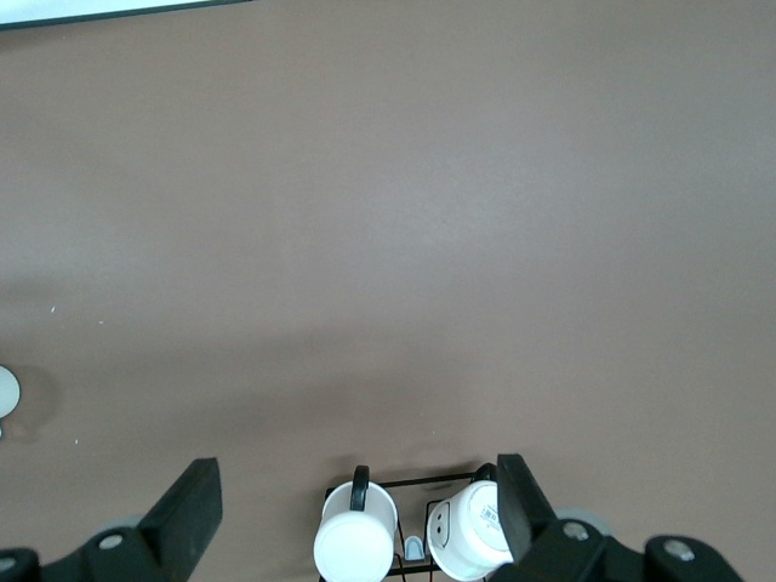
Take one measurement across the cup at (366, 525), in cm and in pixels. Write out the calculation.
True span: about 8.9 cm
Edges: (322, 521), (395, 529)
Apparent span = sqrt((395 - 322)^2 + (529 - 521)^2) = 73 px
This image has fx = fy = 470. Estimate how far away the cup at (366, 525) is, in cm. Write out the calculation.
Depth = focal length * true span / apparent span = 470 * 8.9 / 73 = 57.3 cm
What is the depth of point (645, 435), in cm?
64.6
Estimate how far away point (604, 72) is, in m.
0.60
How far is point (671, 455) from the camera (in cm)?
64.9
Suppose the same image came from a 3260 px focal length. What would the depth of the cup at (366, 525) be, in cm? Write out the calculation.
Depth = focal length * true span / apparent span = 3260 * 8.9 / 73 = 397.5 cm
